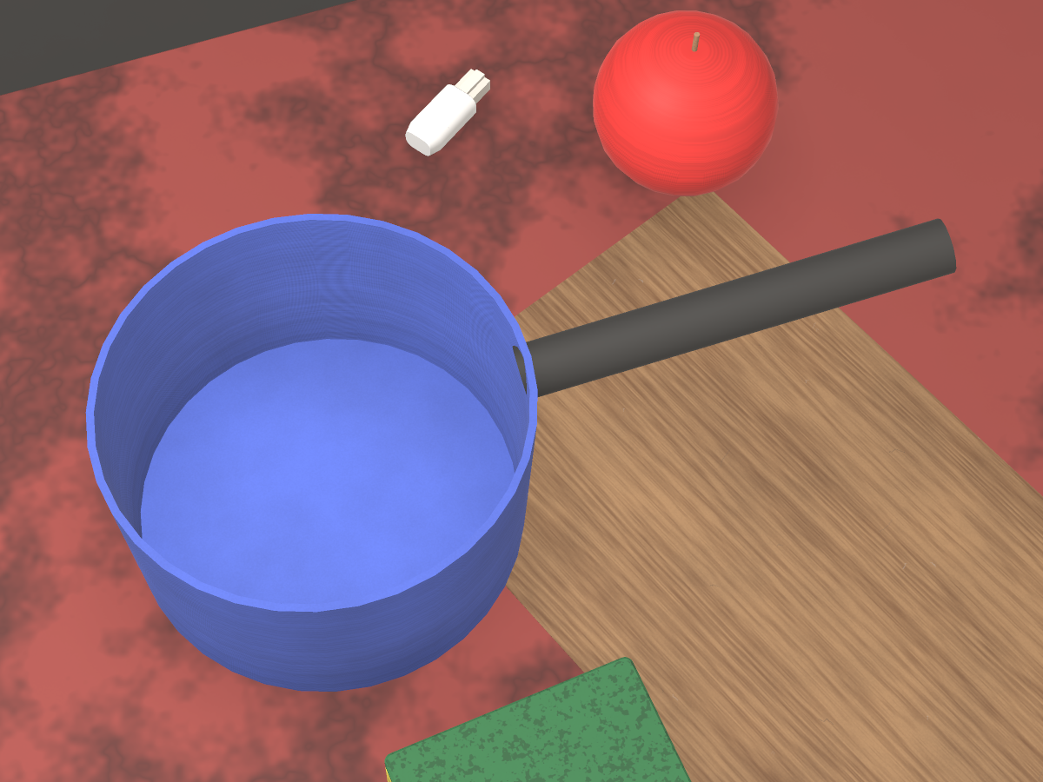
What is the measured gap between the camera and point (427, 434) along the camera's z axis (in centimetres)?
76.9

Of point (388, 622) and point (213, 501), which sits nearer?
point (388, 622)

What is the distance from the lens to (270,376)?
781 mm

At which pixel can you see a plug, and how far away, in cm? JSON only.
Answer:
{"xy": [447, 113], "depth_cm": 83.9}

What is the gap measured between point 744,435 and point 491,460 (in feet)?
0.365

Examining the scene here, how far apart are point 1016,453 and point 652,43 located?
0.240 metres

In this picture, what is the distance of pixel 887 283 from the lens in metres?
0.683

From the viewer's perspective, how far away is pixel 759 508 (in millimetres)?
761

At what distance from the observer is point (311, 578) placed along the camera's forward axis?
73.7cm

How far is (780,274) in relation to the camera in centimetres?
68.4

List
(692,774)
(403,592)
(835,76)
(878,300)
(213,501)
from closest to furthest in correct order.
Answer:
(403,592), (692,774), (213,501), (878,300), (835,76)

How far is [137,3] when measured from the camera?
116.3 centimetres

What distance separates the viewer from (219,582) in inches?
28.93

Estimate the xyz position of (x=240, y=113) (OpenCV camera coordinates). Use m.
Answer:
(-0.135, -0.133, 0.853)

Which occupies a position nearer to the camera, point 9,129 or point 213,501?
point 213,501

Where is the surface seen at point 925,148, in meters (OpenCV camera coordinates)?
(0.193, -0.116, 0.853)

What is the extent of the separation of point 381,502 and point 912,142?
1.031ft

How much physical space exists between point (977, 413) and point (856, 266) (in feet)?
0.462
